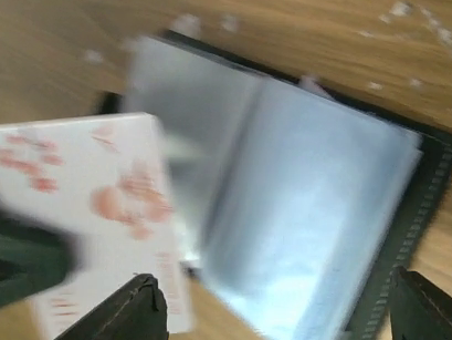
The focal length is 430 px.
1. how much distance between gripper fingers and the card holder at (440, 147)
8.3 centimetres.
